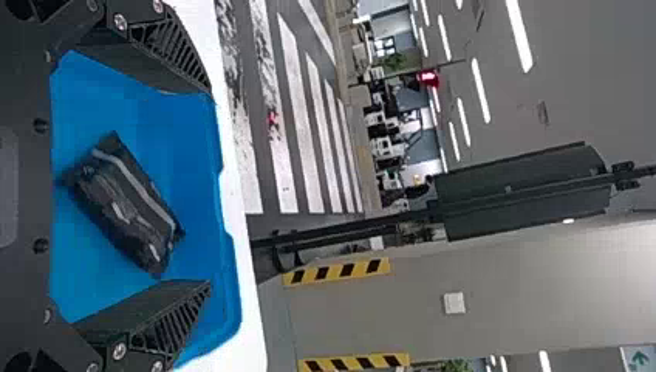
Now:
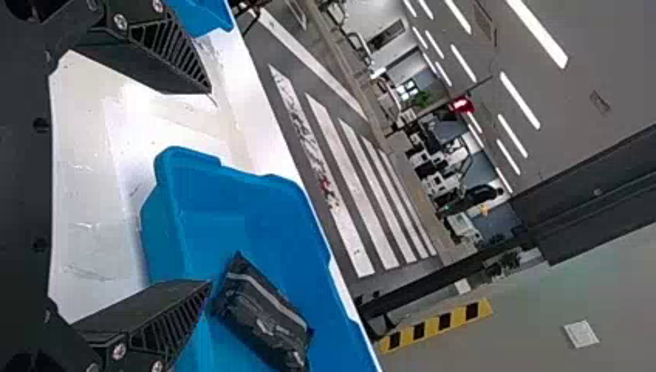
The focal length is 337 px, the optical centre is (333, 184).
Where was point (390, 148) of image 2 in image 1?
[350, 99]
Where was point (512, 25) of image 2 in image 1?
[499, 14]
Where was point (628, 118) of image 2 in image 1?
[559, 135]
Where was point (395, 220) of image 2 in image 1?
[333, 170]
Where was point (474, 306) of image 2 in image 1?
[376, 262]
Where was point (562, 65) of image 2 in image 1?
[526, 69]
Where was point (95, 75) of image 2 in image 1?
out of view
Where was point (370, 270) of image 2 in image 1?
[294, 209]
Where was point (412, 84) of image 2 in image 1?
[391, 42]
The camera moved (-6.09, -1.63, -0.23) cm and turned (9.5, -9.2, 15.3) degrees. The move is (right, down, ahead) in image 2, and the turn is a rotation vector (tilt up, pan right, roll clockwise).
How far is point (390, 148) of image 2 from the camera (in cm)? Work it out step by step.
In image 1: (350, 99)
Lens distortion: small
With the camera's turn undone = (350, 99) rotated by (-9.5, 9.2, -15.3) degrees = (388, 147)
Disparity in x = 388 − 390 = -2 px, too small to triangulate
Estimated depth ≈ 721.9 cm
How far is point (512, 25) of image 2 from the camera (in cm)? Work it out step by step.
In image 1: (499, 14)
Lens distortion: small
With the camera's turn undone = (499, 14) rotated by (-9.5, 9.2, -15.3) degrees = (509, 24)
Disparity in x = 509 − 512 = -3 px, too small to triangulate
Estimated depth ≈ 466.2 cm
